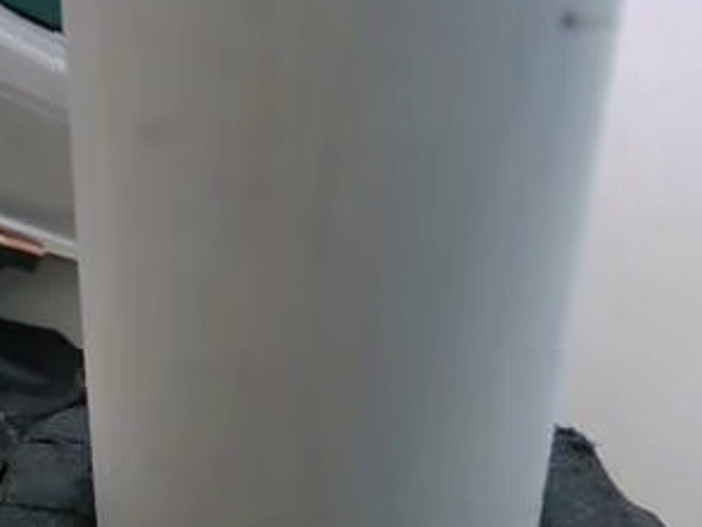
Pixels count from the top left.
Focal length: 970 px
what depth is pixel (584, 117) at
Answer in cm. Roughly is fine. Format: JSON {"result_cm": 7}
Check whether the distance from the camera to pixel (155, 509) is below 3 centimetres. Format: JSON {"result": false}
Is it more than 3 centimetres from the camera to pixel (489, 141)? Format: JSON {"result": true}
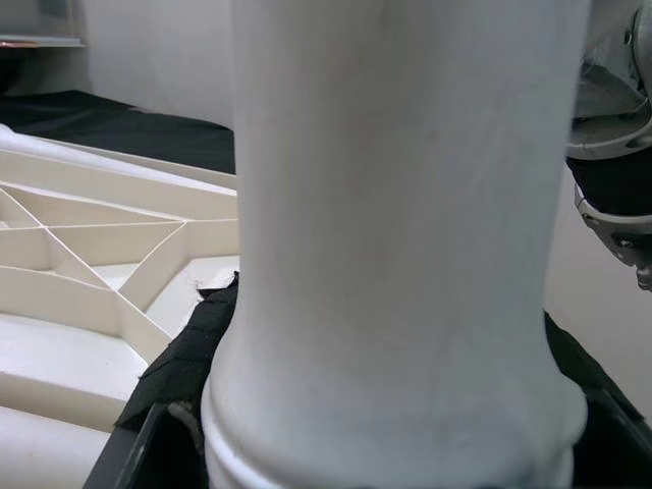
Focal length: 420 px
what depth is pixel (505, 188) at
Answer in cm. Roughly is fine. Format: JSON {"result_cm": 6}
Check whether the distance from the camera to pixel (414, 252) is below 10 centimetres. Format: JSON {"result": true}
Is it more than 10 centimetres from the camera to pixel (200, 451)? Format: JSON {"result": false}
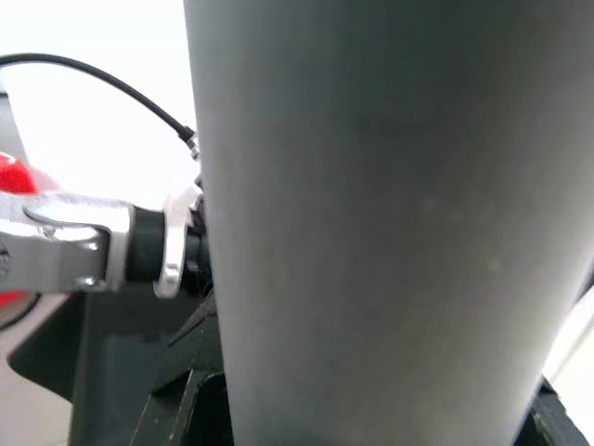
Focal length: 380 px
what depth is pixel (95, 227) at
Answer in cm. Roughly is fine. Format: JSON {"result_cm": 23}
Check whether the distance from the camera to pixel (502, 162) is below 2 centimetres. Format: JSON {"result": false}
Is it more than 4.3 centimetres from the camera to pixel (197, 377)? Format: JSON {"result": true}
